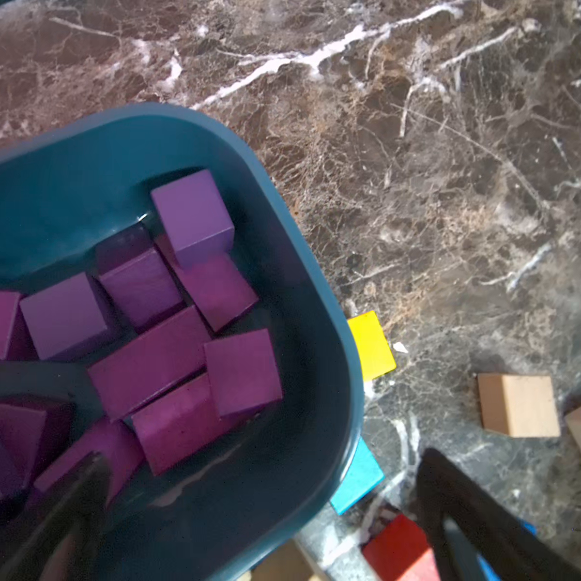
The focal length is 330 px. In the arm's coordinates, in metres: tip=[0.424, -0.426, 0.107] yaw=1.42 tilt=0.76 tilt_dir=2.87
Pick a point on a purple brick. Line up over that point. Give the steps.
Purple brick: at (190, 204)
Going straight down, the gripper lands at: (245, 428)
Gap right in the picture ≈ -0.029 m
Gap up in the picture ≈ 0.095 m
Picture right, in the arm's axes = (cos(yaw), sin(yaw)) = (cos(1.42), sin(1.42)) = (0.150, 0.989)
Picture up, in the arm's axes = (-sin(yaw), cos(yaw)) = (-0.989, 0.150)
Move = gap right × picture right + gap up × picture up = -0.029 × (0.150, 0.989) + 0.095 × (-0.989, 0.150) = (-0.098, -0.014) m
Goal = tip + move = (0.424, -0.426) + (-0.098, -0.014) = (0.326, -0.440) m
Length of the move = √((-0.098)² + (-0.014)²) = 0.099 m
Lined up already (within 0.02 m)? 0.099 ≥ 0.02, so no
